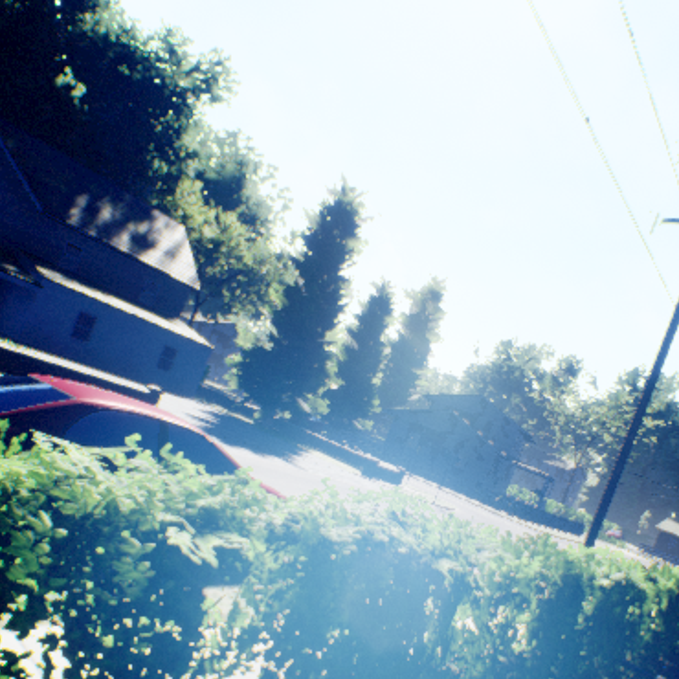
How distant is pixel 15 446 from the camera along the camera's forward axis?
295 cm

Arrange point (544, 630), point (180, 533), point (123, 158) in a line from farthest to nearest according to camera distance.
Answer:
1. point (123, 158)
2. point (544, 630)
3. point (180, 533)

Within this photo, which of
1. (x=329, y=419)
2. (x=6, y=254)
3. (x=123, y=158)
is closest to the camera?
(x=6, y=254)

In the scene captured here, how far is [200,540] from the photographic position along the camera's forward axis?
8.48 feet

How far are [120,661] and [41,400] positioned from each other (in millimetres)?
4108

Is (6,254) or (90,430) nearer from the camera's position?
(90,430)

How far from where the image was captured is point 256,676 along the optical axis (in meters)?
4.63

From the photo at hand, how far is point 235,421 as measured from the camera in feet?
109

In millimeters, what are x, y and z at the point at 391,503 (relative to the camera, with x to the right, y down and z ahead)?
(457, 1437, 4901)

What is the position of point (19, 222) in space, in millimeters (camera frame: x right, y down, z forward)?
(-17073, -5810, 36204)

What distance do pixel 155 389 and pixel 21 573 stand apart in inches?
754

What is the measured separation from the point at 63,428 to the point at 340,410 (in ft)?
161

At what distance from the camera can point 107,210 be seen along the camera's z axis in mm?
41550

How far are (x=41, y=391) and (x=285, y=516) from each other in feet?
12.6

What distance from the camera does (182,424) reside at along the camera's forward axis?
704 centimetres

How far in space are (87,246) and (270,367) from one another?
1309 cm

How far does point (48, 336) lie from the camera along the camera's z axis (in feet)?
108

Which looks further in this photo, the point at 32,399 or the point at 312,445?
the point at 312,445

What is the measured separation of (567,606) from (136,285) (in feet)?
126

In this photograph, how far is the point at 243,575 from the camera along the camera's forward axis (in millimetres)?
7097

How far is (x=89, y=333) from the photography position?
3464cm

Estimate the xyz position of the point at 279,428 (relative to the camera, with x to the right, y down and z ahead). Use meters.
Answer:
(-3.62, 5.88, 37.52)
